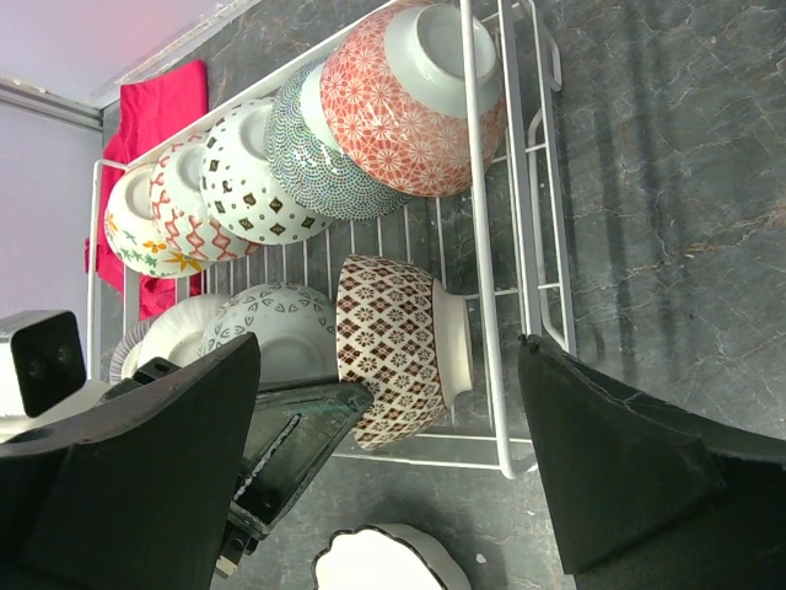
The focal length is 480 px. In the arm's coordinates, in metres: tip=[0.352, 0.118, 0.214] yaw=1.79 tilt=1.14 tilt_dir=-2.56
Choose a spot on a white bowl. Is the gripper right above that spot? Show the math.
White bowl: pixel (290, 318)
Where the gripper would land: (479, 351)
Error right in the image ≈ -0.155 m
Error up in the image ≈ 0.023 m
Image right, in the arm's axes = (cos(yaw), sin(yaw)) = (cos(1.79), sin(1.79)) = (-0.217, 0.976)
Image up, in the arm's axes = (-sin(yaw), cos(yaw)) = (-0.976, -0.217)
Move = error right × image right + error up × image up = -0.155 × (-0.217, 0.976) + 0.023 × (-0.976, -0.217) = (0.011, -0.156) m
Target = tip + move = (0.352, 0.118) + (0.011, -0.156) = (0.363, -0.038) m
Length of the move = √(0.011² + (-0.156)²) = 0.156 m
Lined up (within 0.02 m)? 0.156 ≥ 0.02, so no
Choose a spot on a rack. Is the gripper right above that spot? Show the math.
Rack: pixel (482, 435)
Where the gripper would land: (479, 351)
Error right in the image ≈ -0.073 m
Error up in the image ≈ -0.058 m
Image right, in the arm's axes = (cos(yaw), sin(yaw)) = (cos(1.79), sin(1.79)) = (-0.217, 0.976)
Image up, in the arm's axes = (-sin(yaw), cos(yaw)) = (-0.976, -0.217)
Move = error right × image right + error up × image up = -0.073 × (-0.217, 0.976) + (-0.058) × (-0.976, -0.217) = (0.072, -0.059) m
Target = tip + move = (0.352, 0.118) + (0.072, -0.059) = (0.424, 0.059) m
Length of the move = √(0.072² + (-0.059)²) = 0.093 m
Lined up (within 0.02 m)? 0.093 ≥ 0.02, so no
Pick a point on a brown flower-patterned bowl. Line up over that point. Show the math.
Brown flower-patterned bowl: pixel (402, 331)
Where the gripper would land: (479, 351)
Error right in the image ≈ -0.046 m
Error up in the image ≈ 0.010 m
Image right, in the arm's axes = (cos(yaw), sin(yaw)) = (cos(1.79), sin(1.79)) = (-0.217, 0.976)
Image up, in the arm's axes = (-sin(yaw), cos(yaw)) = (-0.976, -0.217)
Move = error right × image right + error up × image up = -0.046 × (-0.217, 0.976) + 0.010 × (-0.976, -0.217) = (0.000, -0.047) m
Target = tip + move = (0.352, 0.118) + (0.000, -0.047) = (0.352, 0.071) m
Length of the move = √(0.000² + (-0.047)²) = 0.047 m
Lined up to begin with (within 0.02 m)? 0.047 ≥ 0.02, so no
